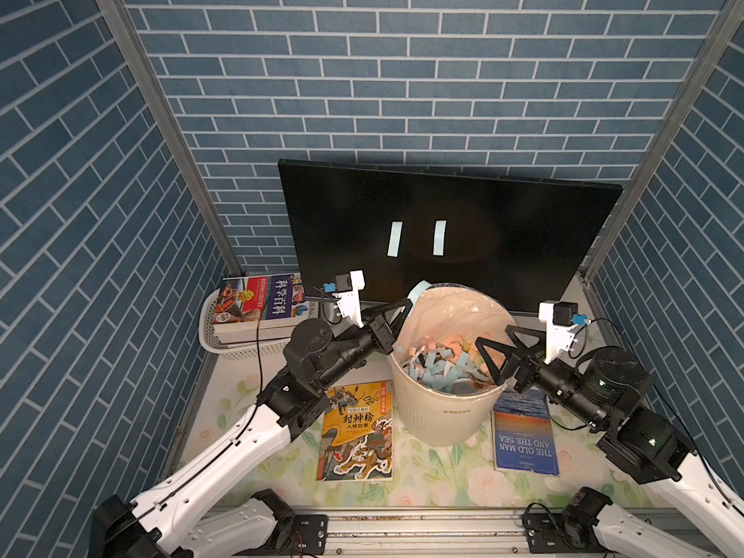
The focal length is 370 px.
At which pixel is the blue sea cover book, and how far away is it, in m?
(523, 440), 0.864 m
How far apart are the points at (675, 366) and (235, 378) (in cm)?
110.9
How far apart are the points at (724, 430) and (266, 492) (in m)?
0.922
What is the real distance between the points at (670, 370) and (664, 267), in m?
0.257
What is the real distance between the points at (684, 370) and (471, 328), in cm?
50.9
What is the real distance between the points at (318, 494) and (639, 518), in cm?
60.8
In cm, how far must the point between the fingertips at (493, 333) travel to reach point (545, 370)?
10.9
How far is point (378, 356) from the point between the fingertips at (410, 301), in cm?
11.0
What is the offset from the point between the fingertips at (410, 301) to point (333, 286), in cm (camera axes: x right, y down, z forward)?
-12.2, -2.3, -6.8
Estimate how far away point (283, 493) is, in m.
0.804
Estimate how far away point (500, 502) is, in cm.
79.3
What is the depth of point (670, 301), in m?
0.898
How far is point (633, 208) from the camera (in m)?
1.046
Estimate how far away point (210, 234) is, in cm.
109.9
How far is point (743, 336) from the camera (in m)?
0.713
